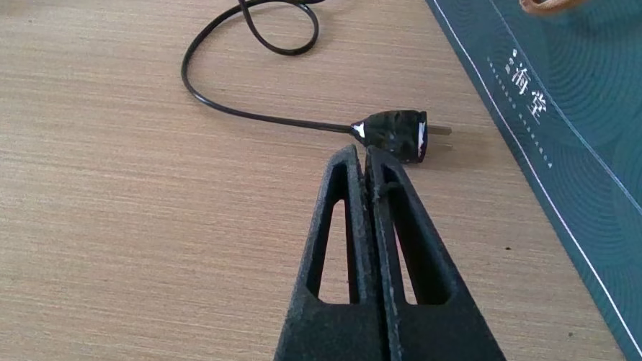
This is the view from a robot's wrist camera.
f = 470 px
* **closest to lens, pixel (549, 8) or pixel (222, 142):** pixel (549, 8)
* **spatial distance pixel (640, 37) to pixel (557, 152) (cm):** 7.8
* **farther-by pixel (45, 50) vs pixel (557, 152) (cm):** 8.8
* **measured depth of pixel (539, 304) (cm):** 23.5
